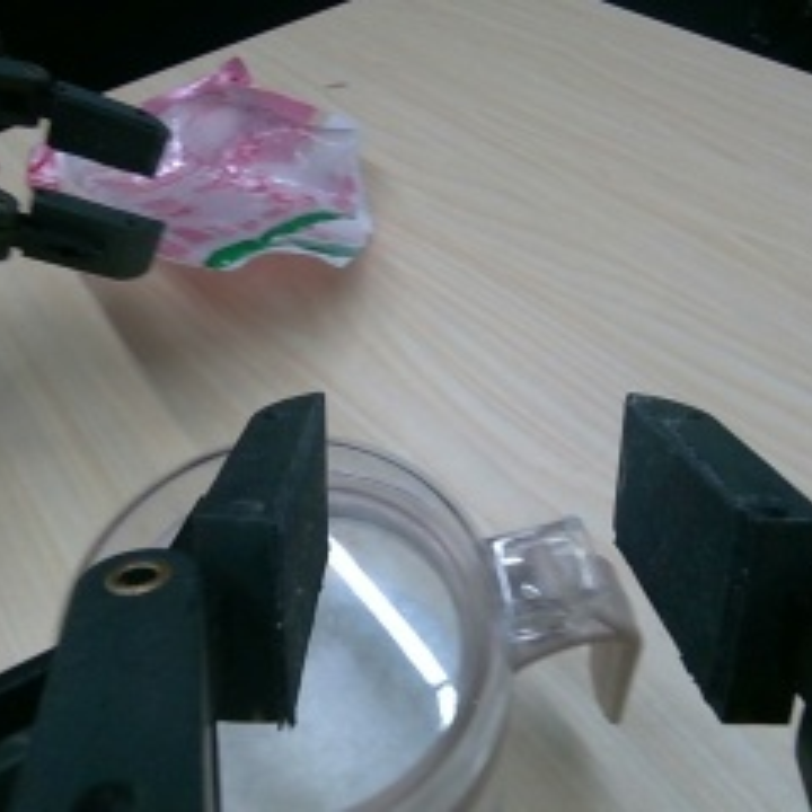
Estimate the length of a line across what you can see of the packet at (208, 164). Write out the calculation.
Actual size ≈ 16.9 cm
Opposite edges: (28, 170), (359, 160)
Apparent size = √((359 - 28)² + (170 - 160)²) = 331 px
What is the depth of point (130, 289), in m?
0.35
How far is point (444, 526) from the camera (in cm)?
14.9
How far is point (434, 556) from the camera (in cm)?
14.7
